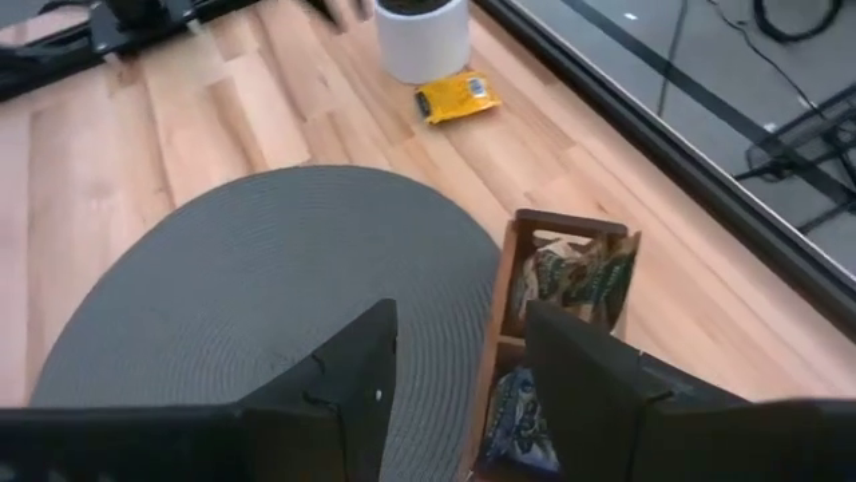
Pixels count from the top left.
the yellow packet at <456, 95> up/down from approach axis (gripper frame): 0.04 m up
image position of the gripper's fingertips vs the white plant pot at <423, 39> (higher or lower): lower
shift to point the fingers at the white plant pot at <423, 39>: 0.01 m left / 0.09 m up
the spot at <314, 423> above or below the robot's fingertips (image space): below
